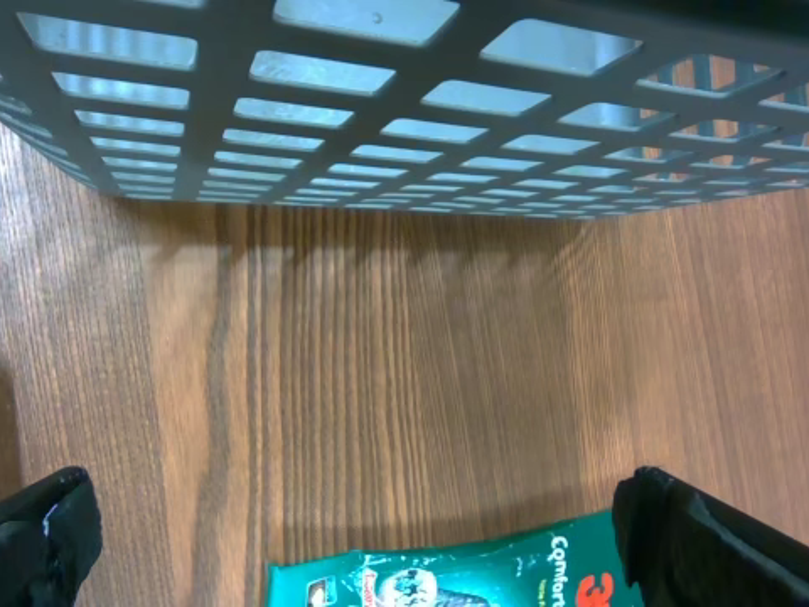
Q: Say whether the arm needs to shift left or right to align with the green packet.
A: right
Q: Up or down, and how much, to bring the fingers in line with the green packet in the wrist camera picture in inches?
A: down by 9
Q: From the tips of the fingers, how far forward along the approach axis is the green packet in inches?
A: 7
